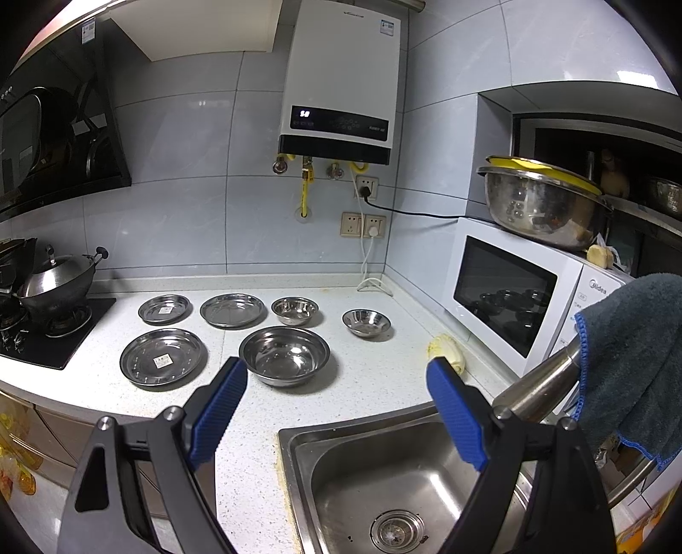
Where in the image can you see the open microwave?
not found
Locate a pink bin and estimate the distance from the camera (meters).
pink bin not found
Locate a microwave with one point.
column 507, row 293
